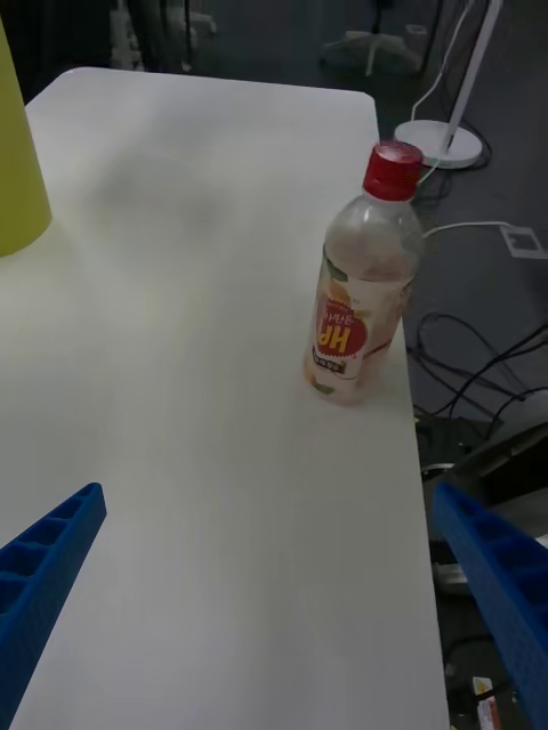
> is the camera less than 0.29 metres away from the point at (27, 403)
Write 1 for yes and 0 for no.
0
> What's the depth of the point at (486, 188) in this frame, in m? Tell me briefly.
Maybe 2.10 metres.
> what is distance of the point at (482, 111) to the camera
(in m) Tell me briefly.
Estimated at 2.65 metres.
> Camera distance of the point at (459, 348), in m? Tell me briefly.
The point at (459, 348) sits about 1.44 metres away.
> Okay, the point at (335, 163) versus the point at (470, 113): which one's closer to the camera? Tell me briefly.
I'd say the point at (335, 163).
